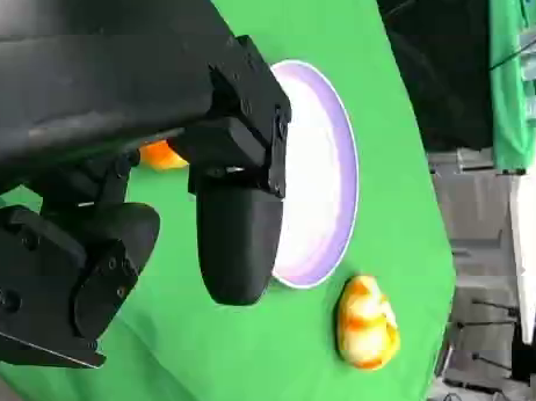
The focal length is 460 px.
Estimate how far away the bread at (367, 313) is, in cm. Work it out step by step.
True span ≈ 10.2 cm
Edges: (367, 275), (367, 370)
Apparent span = 370 - 275 = 95 px
Distance = focal length * true span / apparent span = 460 * 10.2 / 95 = 49.4 cm
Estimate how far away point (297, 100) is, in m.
0.414
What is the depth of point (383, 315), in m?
0.494
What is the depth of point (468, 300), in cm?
365.0
